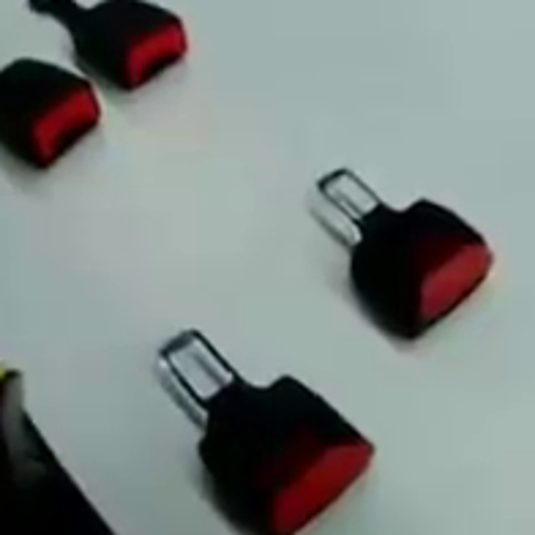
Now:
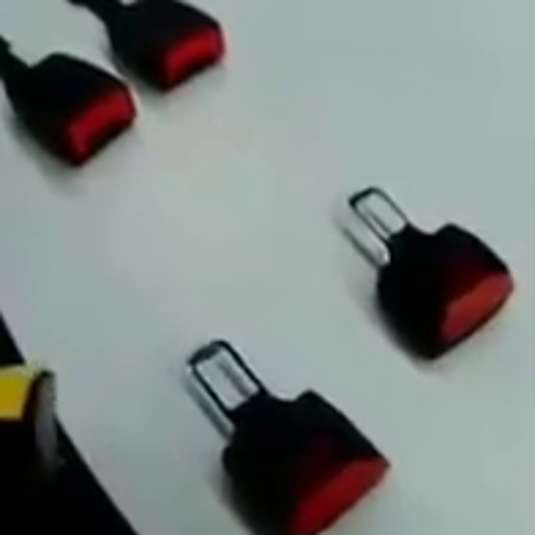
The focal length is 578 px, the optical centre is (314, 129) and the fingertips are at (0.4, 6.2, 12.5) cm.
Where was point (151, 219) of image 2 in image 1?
[119, 215]
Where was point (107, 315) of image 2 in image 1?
[77, 311]
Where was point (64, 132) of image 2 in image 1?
[29, 135]
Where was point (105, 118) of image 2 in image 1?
[70, 119]
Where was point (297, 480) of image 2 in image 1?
[278, 470]
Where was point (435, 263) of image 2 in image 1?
[409, 240]
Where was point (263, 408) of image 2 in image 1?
[238, 396]
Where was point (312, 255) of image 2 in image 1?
[284, 240]
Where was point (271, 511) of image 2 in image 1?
[253, 503]
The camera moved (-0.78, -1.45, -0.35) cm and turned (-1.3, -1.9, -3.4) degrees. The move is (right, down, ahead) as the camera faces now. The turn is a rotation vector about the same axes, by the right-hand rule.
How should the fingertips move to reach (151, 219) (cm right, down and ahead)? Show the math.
Same point in image 1: (119, 215)
Lens distortion: small
Corrected for the turn = (119, 215) rotated by (1.3, 1.9, 3.4) degrees = (136, 190)
Disparity in y = 190 - 219 = -29 px
Pixels from centre = 190 - 129 = 61 px
Depth = (focal length * move down - pixels from centre * move ahead) / disparity = (578 * (-1.45) - 61 * (-0.35)) / (-29) = (-838.1 - (-21.35)) / (-29) = -816.75 / (-29) = 28.2 cm
Right of the camera ≈ -8.2 cm
Down from the camera ≈ 4.6 cm
Offset = (right, down, depth) - fingertips = (-8.2, 4.6, 28.2) - (0.4, 6.2, 12.5) = (-8.6, -1.6, 15.7) cm
Would the fingertips close on that exact spot? no
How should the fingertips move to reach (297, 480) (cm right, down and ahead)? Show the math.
Same point in image 1: (278, 470)
Lens distortion: too large to triangulate
Estimated depth ≈ 17.7 cm
Right of the camera ≈ -0.6 cm
Down from the camera ≈ 12.4 cm
Offset = (right, down, depth) - fingertips = (-0.6, 12.4, 17.7) - (0.4, 6.2, 12.5) = (-1.0, 6.2, 5.2) cm
Would the fingertips close on that exact spot? no
